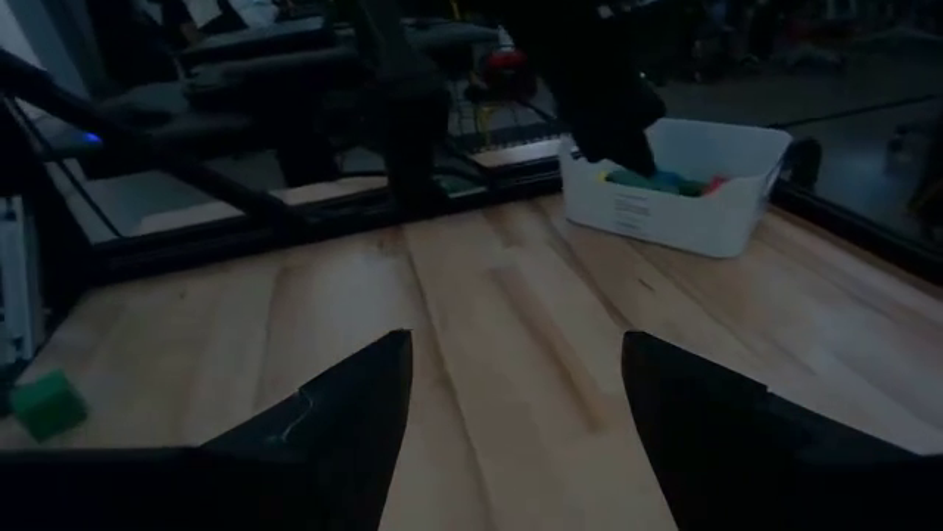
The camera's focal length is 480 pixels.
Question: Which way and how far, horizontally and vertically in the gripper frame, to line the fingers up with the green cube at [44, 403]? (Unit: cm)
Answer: left: 30.2 and down: 14.3

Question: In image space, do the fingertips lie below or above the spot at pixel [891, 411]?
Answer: above

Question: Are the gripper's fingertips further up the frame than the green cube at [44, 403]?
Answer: yes

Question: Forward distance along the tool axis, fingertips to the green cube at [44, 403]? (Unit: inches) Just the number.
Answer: 6.7

